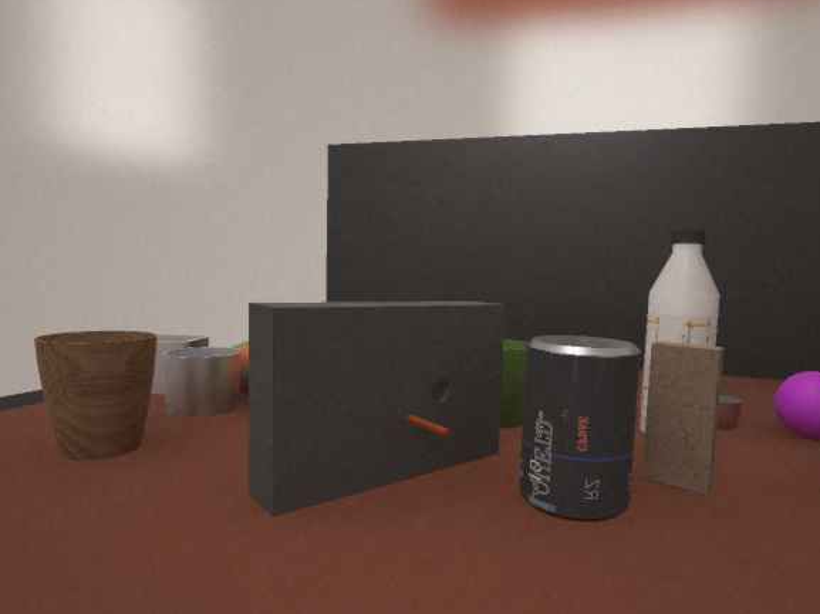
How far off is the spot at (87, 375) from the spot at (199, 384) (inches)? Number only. 6
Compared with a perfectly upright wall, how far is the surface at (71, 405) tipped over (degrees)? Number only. 9
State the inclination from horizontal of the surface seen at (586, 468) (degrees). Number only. 90
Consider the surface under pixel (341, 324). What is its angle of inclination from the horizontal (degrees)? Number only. 90
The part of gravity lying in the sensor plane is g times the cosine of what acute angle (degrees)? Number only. 4
